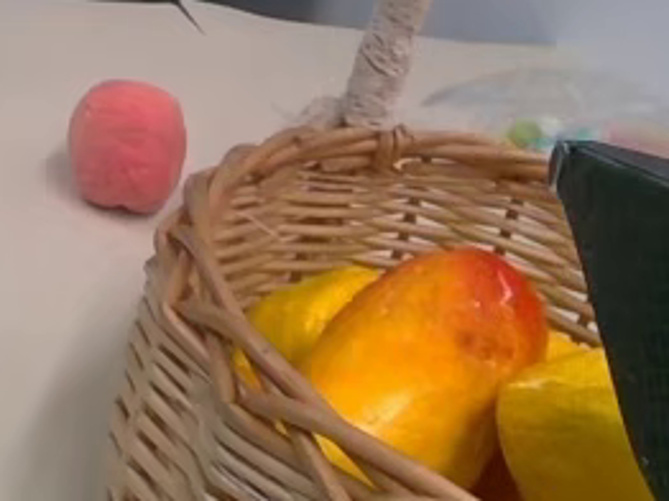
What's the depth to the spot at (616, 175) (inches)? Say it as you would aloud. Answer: Four inches.
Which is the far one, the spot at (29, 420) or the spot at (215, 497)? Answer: The spot at (29, 420).
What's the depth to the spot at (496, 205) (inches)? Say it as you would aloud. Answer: Fourteen inches.
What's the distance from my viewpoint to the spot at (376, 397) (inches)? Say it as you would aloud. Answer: Ten inches.
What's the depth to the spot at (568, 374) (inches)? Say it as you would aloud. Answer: Nine inches.
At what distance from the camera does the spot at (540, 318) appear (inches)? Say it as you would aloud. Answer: Twelve inches.
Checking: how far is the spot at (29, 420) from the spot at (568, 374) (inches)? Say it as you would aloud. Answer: Seven inches.
